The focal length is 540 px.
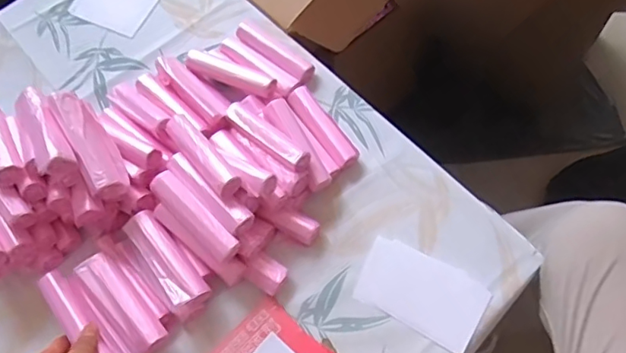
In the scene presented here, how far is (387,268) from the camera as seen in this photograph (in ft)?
2.03

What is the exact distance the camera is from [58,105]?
589 millimetres

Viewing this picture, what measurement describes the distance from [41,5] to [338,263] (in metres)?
0.59

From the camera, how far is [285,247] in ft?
2.06

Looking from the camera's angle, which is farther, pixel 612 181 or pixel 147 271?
pixel 612 181

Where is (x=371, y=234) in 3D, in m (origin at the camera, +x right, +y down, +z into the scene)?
(0.070, 0.069, 0.635)

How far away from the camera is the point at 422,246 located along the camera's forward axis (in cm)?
62.5

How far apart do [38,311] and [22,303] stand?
21mm

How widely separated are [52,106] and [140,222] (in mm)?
159

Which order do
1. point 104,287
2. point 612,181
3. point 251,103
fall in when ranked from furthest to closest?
point 612,181 > point 251,103 > point 104,287

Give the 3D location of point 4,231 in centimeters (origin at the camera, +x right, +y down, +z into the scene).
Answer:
(-33.3, 5.9, 58.1)

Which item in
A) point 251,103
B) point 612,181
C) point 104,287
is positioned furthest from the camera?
point 612,181

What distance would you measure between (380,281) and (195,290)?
8.11 inches

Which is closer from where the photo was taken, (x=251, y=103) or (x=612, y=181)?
(x=251, y=103)

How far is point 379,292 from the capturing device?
60.9 centimetres

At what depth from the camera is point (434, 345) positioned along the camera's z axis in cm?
58.1

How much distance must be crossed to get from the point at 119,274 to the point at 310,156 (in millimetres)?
250

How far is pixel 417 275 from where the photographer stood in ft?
2.01

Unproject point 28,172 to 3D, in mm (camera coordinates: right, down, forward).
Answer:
(-307, -5, 581)

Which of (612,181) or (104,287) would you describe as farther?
(612,181)

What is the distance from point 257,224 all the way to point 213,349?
14.4 cm

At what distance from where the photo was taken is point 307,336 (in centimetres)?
58.9

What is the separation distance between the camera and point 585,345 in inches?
21.87
